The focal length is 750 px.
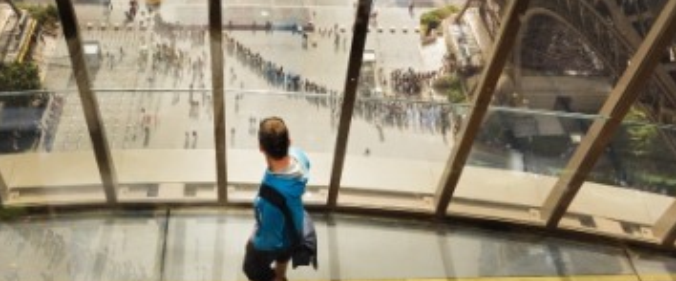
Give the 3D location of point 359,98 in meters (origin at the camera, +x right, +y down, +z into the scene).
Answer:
(0.14, -0.28, 5.06)

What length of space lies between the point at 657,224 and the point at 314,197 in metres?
2.56

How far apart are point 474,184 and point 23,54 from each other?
131 inches

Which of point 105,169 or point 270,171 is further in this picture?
point 105,169

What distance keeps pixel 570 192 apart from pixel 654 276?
32.7 inches

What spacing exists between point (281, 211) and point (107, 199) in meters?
1.97

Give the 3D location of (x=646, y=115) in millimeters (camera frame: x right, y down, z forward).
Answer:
(2074, -169, 5233)

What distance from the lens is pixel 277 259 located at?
4.55 meters

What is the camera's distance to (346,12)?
174 inches

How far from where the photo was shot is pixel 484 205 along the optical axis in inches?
230

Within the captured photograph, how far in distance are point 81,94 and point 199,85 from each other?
0.79 m

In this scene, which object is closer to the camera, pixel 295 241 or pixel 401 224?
pixel 295 241

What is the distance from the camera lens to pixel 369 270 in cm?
544

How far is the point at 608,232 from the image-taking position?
5831mm

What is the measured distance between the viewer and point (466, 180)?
568 cm

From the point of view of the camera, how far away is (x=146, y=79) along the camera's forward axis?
4.98 m

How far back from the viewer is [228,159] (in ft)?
18.1

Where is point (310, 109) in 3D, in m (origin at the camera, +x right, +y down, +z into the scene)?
(-0.19, -0.21, 5.18)

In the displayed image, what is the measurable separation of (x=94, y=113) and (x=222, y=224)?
127 centimetres

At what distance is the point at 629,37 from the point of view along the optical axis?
184 inches

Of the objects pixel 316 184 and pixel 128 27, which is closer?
pixel 128 27
